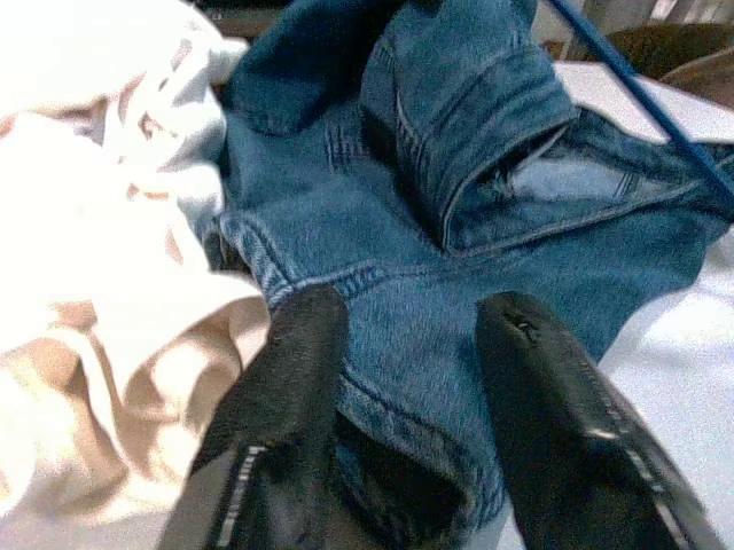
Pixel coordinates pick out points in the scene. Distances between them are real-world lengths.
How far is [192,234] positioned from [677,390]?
16.4 centimetres

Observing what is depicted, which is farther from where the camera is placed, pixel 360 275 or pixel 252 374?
pixel 360 275

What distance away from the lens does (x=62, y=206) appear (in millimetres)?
136

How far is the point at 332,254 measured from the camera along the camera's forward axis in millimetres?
139

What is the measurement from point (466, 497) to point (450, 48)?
0.16 m

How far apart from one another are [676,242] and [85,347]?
8.82 inches

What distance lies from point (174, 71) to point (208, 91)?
0.58 inches

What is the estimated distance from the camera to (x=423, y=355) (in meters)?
0.11

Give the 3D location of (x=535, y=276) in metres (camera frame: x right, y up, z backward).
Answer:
(0.059, -0.001, -0.170)

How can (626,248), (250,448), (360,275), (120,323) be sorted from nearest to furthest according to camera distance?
1. (250,448)
2. (120,323)
3. (360,275)
4. (626,248)

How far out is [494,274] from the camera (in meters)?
0.17

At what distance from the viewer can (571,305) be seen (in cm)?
15.6

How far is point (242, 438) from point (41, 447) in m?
0.06

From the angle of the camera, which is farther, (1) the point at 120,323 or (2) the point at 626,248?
(2) the point at 626,248

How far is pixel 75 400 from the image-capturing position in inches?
3.90

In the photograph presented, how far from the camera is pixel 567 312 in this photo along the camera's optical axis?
0.15 metres

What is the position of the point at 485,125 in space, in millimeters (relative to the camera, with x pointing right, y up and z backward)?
(41, 54, -170)

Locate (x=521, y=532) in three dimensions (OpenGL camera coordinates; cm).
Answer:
(2.4, -4.1, -7.4)

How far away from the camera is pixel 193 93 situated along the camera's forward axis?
0.19 meters

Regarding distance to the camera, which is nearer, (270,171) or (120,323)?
(120,323)

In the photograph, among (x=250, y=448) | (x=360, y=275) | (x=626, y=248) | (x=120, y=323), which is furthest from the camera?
(x=626, y=248)

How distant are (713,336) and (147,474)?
19.4cm

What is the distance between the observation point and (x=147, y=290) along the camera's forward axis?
0.11 metres
